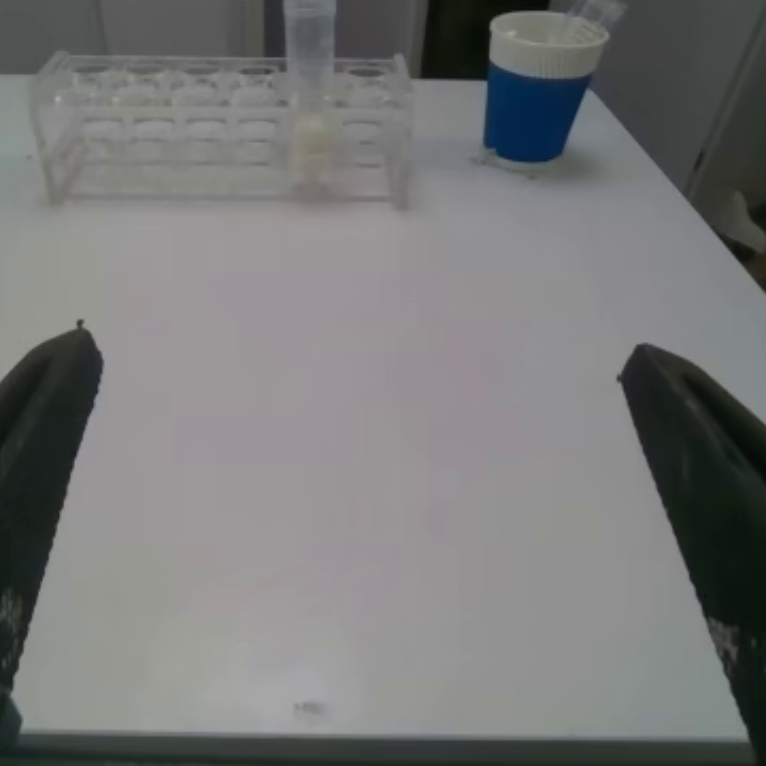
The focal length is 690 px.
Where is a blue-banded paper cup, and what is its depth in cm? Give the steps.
Position in the image: (547, 45)
Edge pixels: (489, 88), (582, 94)
Size in the image = sqrt((582 - 489)^2 + (94 - 88)^2) = 93 px
True size ≈ 6.1 cm
Distance = focal length * true size / size in the image = 690 * 6.1 / 93 = 45.3 cm
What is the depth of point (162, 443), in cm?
30.1
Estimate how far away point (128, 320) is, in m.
0.366
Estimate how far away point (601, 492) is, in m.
0.283
